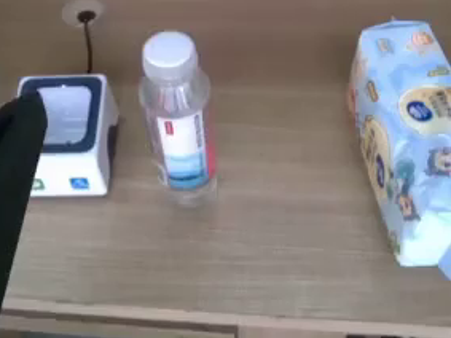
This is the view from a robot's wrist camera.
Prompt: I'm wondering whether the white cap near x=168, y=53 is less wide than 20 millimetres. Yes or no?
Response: no

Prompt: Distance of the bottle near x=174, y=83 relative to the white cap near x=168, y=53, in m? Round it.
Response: around 0.02 metres

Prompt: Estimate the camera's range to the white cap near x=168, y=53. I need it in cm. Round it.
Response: around 37 centimetres

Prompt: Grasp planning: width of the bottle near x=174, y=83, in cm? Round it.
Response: around 5 centimetres

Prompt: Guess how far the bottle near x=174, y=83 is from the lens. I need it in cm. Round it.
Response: around 38 centimetres

